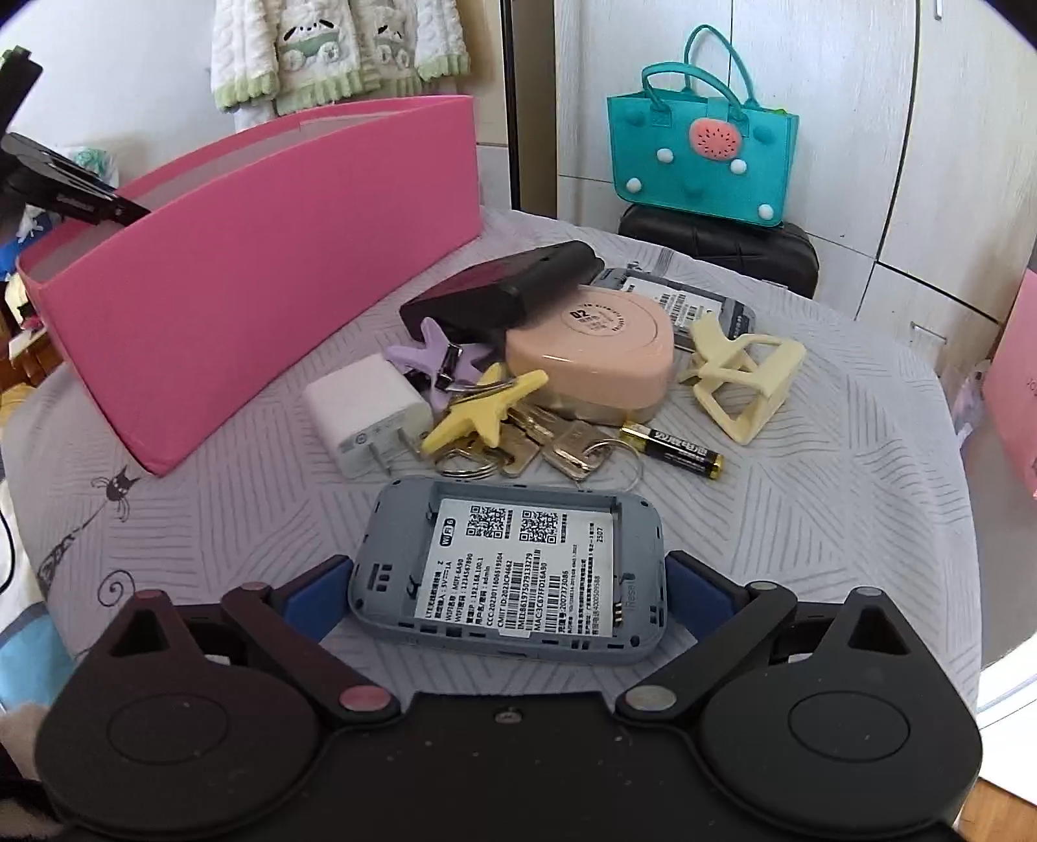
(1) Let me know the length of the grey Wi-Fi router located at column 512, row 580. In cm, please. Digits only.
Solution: 8.4
